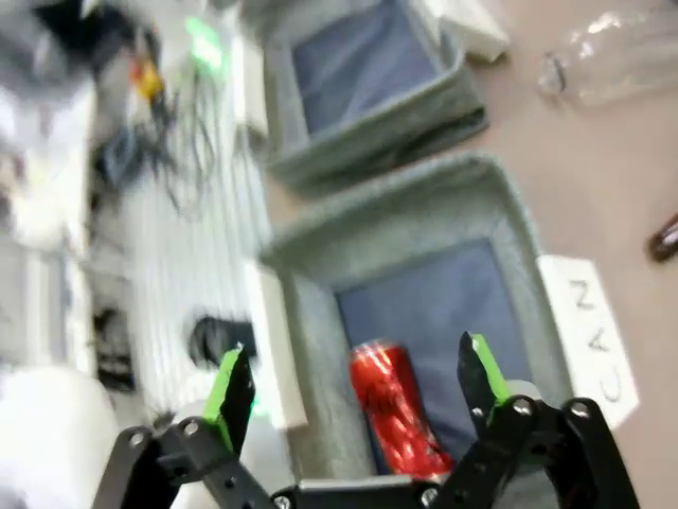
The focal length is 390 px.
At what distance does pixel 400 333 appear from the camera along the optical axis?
32.3 centimetres

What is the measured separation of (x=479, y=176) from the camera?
256mm

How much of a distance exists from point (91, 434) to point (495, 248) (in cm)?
33.3

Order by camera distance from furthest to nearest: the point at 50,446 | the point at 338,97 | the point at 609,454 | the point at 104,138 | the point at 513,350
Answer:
the point at 104,138
the point at 338,97
the point at 513,350
the point at 50,446
the point at 609,454

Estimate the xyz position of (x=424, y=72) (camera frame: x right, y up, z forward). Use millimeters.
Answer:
(99, 208, 374)

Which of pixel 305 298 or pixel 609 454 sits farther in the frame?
pixel 305 298

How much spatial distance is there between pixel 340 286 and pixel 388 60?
26.4 centimetres

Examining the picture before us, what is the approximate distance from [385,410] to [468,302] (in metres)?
0.11

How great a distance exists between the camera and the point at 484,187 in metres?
0.27

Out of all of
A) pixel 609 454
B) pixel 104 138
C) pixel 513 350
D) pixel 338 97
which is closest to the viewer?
pixel 609 454

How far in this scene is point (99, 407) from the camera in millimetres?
228

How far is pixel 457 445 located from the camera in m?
0.27

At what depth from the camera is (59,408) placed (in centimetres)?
21.1

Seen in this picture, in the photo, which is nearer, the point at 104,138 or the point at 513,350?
the point at 513,350

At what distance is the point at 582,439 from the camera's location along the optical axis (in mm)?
78

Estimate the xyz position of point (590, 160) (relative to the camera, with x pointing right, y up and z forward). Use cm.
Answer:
(23.8, 9.7, 29.1)

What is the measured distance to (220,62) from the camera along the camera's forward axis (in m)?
0.67

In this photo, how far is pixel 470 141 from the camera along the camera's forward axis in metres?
0.37

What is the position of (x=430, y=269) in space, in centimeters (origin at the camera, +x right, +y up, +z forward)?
(8.3, -0.3, 31.7)

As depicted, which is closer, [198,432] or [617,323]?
[198,432]

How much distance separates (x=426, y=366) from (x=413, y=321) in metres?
0.04

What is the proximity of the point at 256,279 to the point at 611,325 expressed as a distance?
0.30 m

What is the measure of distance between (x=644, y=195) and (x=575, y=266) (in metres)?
0.10
